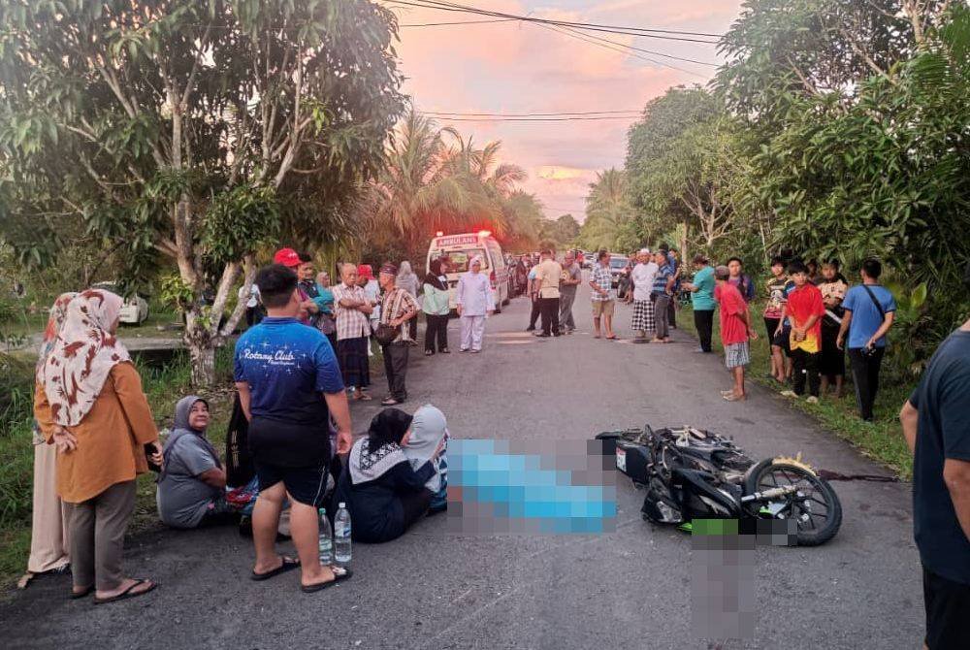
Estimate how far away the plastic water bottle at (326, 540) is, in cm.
455.9
